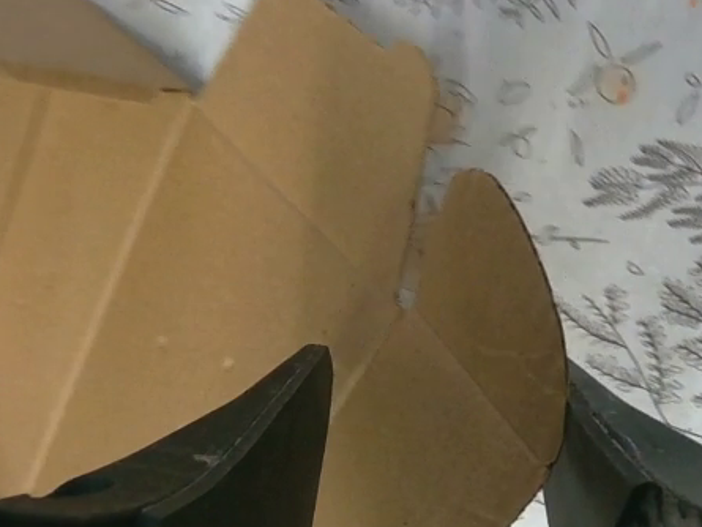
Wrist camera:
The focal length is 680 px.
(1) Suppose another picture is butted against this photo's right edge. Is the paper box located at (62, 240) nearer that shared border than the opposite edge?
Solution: no
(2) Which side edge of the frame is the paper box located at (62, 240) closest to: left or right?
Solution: left
